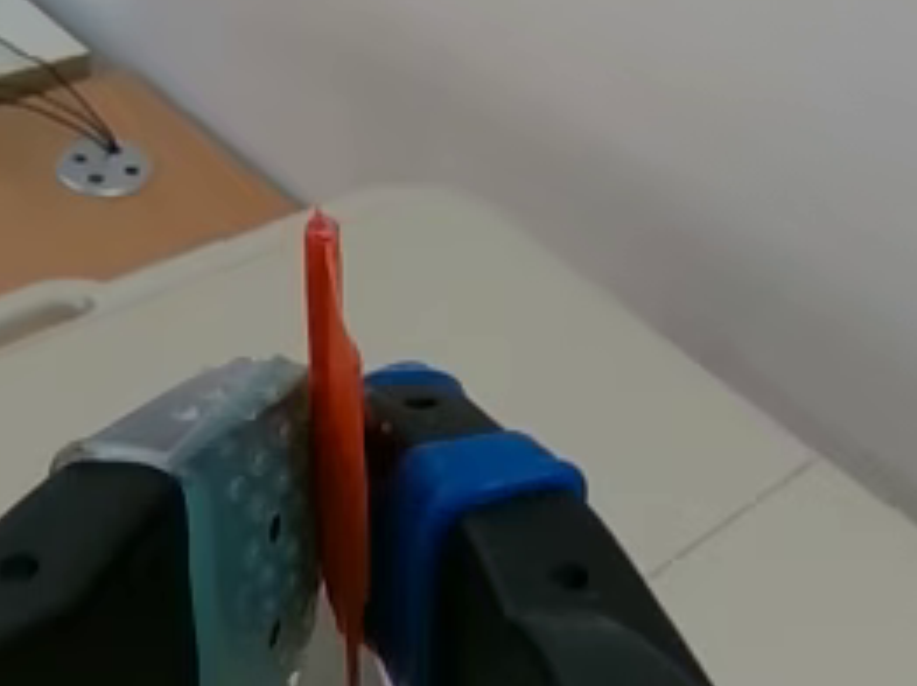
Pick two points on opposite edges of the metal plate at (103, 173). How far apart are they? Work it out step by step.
True size ≈ 7.0 cm
Edges: (61, 164), (152, 173)
Apparent size = √((152 − 61)² + (173 − 164)²) = 91 px
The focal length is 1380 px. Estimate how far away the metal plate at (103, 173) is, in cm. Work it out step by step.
Distance from the camera = focal length × true size / apparent size = 1380 × 7.0 / 91 = 106.2 cm
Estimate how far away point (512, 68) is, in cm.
84.9
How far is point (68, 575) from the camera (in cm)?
8.8
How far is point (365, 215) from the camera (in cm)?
72.0
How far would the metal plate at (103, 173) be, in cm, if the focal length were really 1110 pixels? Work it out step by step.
Distance from the camera = focal length × true size / apparent size = 1110 × 7.0 / 91 = 85.4 cm
